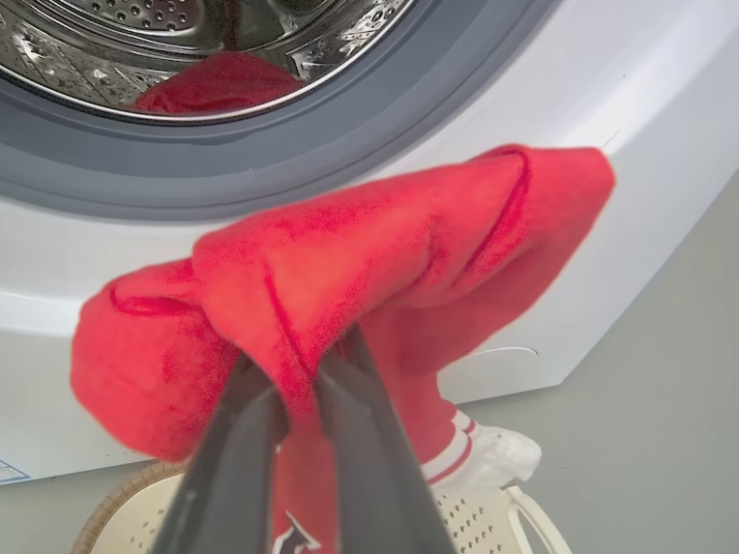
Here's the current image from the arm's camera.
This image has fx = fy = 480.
Depth of the point at (697, 50) from the viewer in cm?
Answer:
22.6
Relative to the basket at (487, 548), how far back does the point at (597, 481) sit in cm?
Answer:
13.0
What's the z-distance of the jersey at (356, 266) from the camera in cm?
Answer:
8.5
Estimate the camera's range to the point at (169, 228). Report lengths in cm.
Answer:
25.0
